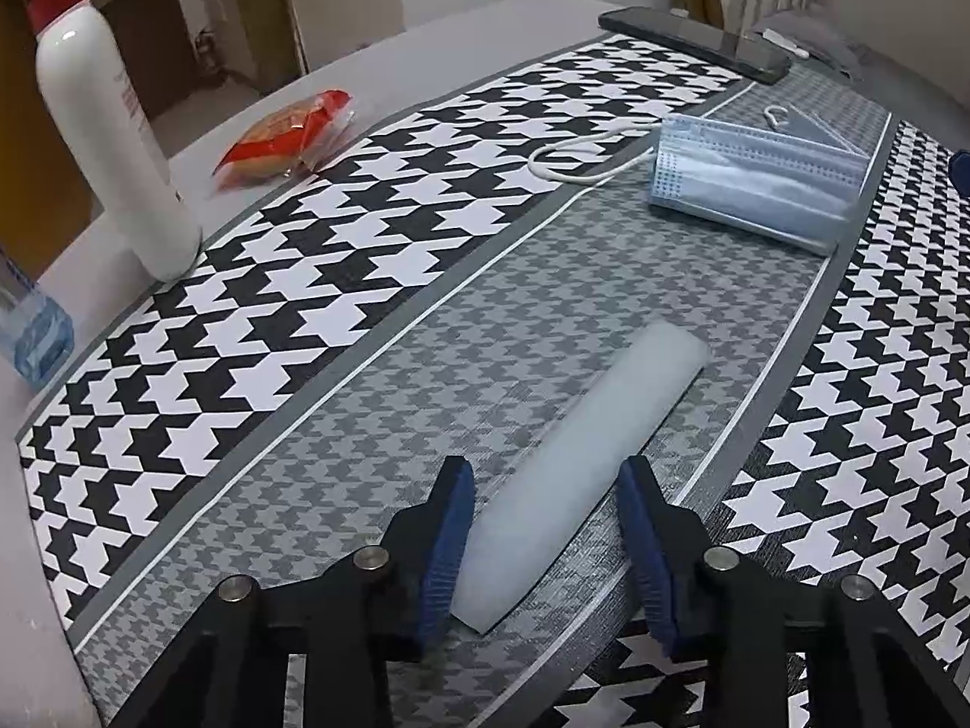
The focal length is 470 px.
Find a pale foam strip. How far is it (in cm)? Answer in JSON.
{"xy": [580, 474], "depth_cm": 12.2}
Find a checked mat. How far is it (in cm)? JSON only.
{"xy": [359, 245], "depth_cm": 18.4}
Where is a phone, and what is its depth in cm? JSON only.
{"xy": [694, 43], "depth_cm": 30.4}
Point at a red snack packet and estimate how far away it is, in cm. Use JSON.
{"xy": [290, 139], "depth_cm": 20.4}
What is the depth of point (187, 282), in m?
0.176
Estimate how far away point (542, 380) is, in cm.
14.7
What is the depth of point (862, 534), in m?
0.114
